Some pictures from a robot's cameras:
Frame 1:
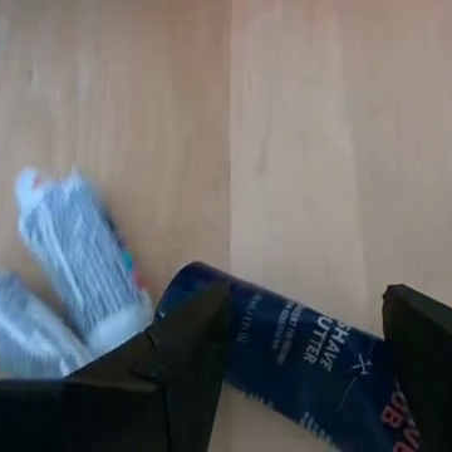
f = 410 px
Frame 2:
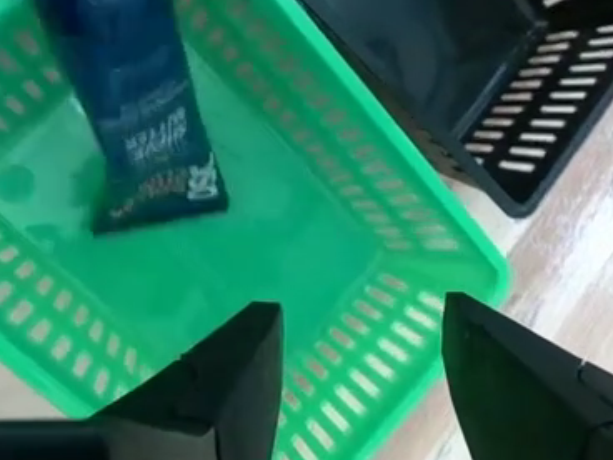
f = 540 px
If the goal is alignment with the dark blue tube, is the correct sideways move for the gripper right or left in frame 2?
Left.
